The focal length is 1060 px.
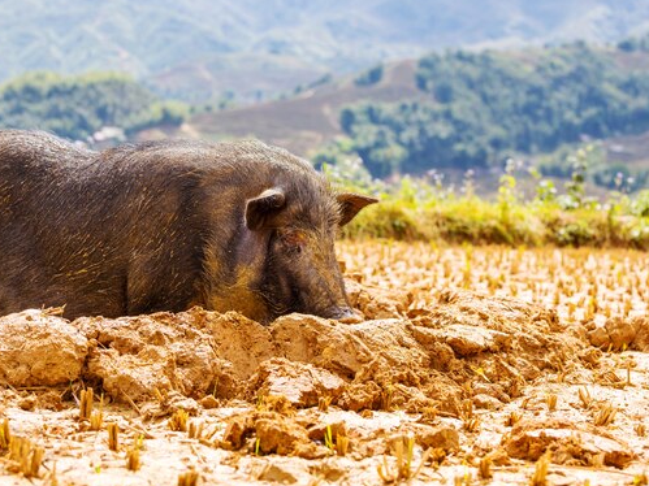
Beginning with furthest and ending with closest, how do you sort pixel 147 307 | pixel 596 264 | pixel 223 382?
1. pixel 596 264
2. pixel 147 307
3. pixel 223 382

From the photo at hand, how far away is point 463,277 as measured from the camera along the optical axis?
29.0ft

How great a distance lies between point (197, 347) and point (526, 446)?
145cm

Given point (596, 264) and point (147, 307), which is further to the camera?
point (596, 264)

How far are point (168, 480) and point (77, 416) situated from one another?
752 millimetres

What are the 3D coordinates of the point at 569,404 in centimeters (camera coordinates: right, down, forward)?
(105, 70, 459)

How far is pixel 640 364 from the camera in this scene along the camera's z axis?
5.43m

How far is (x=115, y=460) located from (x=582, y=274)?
687cm

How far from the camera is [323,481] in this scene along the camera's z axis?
3.35m

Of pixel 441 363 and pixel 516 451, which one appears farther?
pixel 441 363

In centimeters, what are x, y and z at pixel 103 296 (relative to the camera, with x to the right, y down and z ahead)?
(-109, 27, 523)

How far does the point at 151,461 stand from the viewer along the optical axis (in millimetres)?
3433

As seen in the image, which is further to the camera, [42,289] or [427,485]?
[42,289]

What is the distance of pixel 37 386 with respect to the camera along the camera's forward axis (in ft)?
13.6

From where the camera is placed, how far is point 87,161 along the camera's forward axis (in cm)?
564

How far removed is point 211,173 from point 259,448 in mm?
1942

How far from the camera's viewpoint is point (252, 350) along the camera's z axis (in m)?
4.62

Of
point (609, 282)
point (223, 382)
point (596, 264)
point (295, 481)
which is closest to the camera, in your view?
point (295, 481)

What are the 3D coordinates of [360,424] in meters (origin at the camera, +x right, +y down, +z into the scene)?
(0.14, 0.69, 4.02)

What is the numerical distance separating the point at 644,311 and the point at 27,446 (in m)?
5.30

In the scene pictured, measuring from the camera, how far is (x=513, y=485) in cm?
339

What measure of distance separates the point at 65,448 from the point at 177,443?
1.28 ft

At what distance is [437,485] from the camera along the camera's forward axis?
3.39 m
